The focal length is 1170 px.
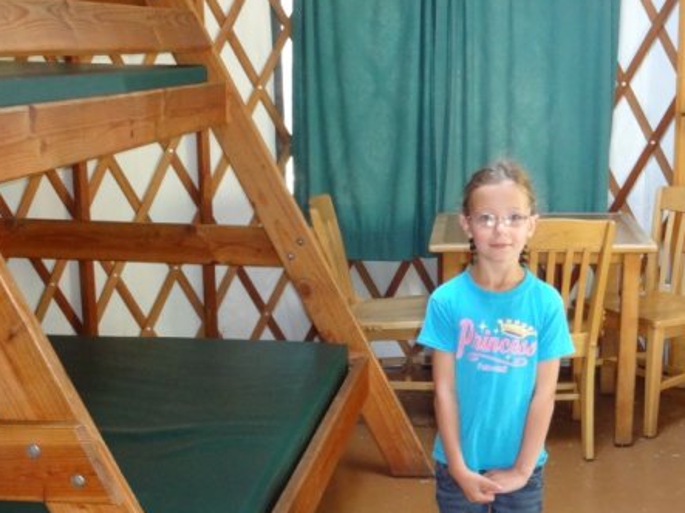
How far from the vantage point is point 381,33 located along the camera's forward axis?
4198 millimetres

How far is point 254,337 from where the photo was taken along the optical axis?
4.49m

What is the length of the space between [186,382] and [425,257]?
1.63 meters

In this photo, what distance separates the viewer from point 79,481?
1.61 m

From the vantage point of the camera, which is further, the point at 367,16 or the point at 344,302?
the point at 367,16

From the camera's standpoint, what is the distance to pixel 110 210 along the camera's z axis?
14.0 feet

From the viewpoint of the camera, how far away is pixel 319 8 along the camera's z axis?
4183 millimetres

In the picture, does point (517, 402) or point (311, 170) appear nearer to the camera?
point (517, 402)

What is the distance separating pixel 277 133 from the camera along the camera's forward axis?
442cm

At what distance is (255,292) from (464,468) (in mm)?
2580

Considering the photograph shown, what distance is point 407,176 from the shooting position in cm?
425

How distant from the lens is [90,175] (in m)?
4.19

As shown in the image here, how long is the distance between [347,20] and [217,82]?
52.0 inches

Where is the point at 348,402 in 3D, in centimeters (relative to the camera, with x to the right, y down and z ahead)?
(2, 37, 294)

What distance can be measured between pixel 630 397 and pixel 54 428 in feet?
7.63

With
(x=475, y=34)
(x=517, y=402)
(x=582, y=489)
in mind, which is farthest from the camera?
(x=475, y=34)

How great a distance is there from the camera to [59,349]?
3.24 m

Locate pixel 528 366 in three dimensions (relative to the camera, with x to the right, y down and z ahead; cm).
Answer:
(31, 18, 191)

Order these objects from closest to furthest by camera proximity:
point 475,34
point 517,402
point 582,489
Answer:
1. point 517,402
2. point 582,489
3. point 475,34

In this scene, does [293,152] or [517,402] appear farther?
[293,152]

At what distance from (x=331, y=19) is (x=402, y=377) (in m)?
1.31

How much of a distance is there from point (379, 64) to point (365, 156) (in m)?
0.33

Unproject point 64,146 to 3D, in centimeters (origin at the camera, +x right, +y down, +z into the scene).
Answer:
(-45, -18, 197)
